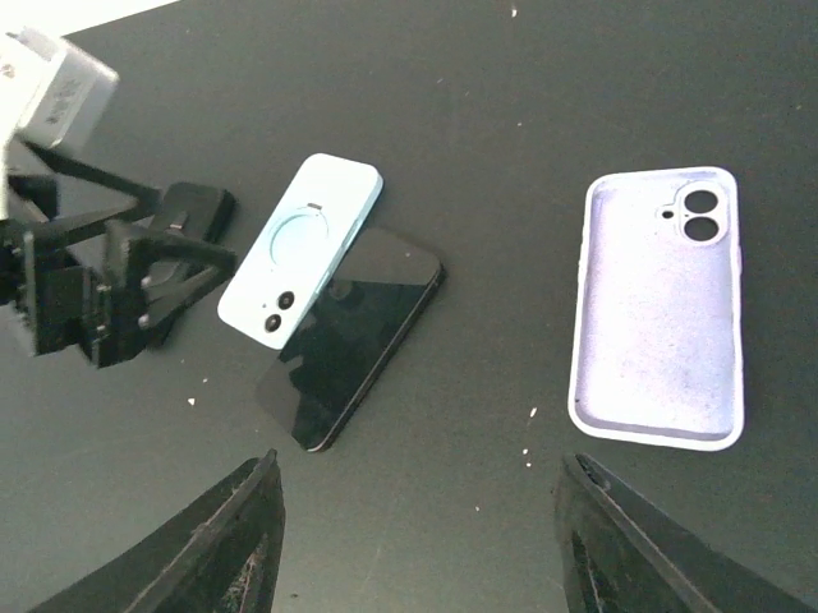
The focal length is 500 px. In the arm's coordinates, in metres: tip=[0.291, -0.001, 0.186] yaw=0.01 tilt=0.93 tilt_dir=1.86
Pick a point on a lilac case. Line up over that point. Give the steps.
Lilac case: at (657, 379)
Where the gripper would land: (544, 514)
Error right in the picture ≈ 0.063 m
Error up in the picture ≈ 0.060 m
Picture right, in the arm's axes = (cos(yaw), sin(yaw)) = (cos(0.01), sin(0.01)) = (1.000, 0.010)
Picture up, in the arm's axes = (-sin(yaw), cos(yaw)) = (-0.010, 1.000)
Move = error right × picture right + error up × picture up = 0.063 × (1.000, 0.010) + 0.060 × (-0.010, 1.000) = (0.062, 0.061) m
New position = tip + move = (0.291, -0.001) + (0.062, 0.061) = (0.353, 0.060) m
Length of the move = √(0.062² + 0.061²) = 0.087 m
Lined up before moving (within 0.02 m)? 0.087 ≥ 0.02, so no
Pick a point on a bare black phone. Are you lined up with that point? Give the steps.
Bare black phone: at (387, 280)
Where the gripper would land: (544, 514)
Error right in the picture ≈ -0.085 m
Error up in the picture ≈ 0.145 m
Picture right, in the arm's axes = (cos(yaw), sin(yaw)) = (cos(0.01), sin(0.01)) = (1.000, 0.010)
Picture up, in the arm's axes = (-sin(yaw), cos(yaw)) = (-0.010, 1.000)
Move = error right × picture right + error up × picture up = -0.085 × (1.000, 0.010) + 0.145 × (-0.010, 1.000) = (-0.086, 0.144) m
New position = tip + move = (0.291, -0.001) + (-0.086, 0.144) = (0.205, 0.143) m
Length of the move = √((-0.086)² + 0.144²) = 0.168 m
Lined up (within 0.02 m)? 0.168 ≥ 0.02, so no
